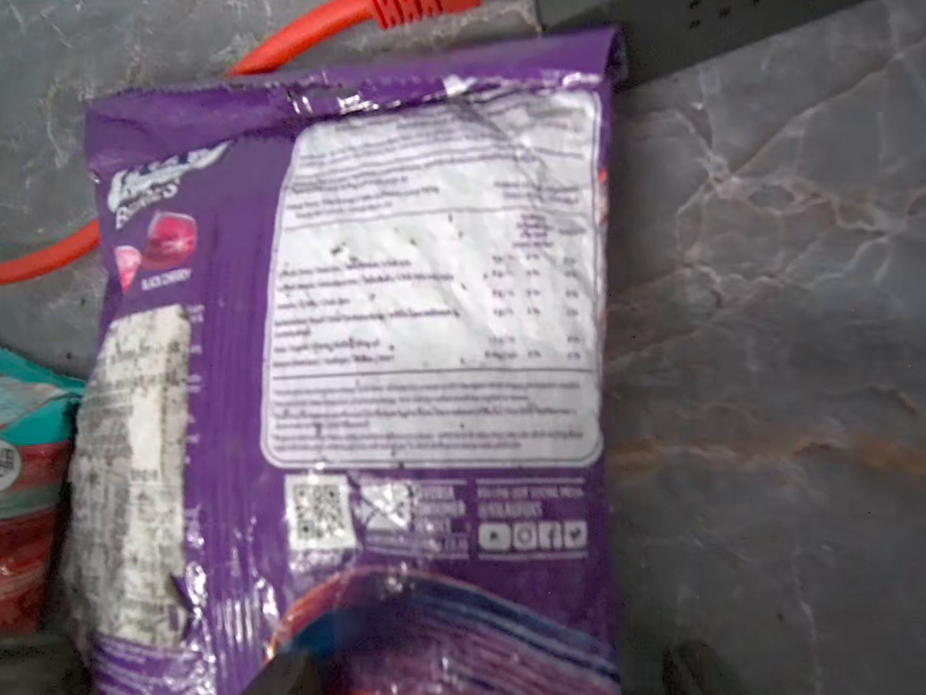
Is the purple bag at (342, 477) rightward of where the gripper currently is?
No
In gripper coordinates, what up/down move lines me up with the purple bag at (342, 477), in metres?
Up by 0.031 m
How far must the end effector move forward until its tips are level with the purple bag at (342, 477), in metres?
About 0.015 m
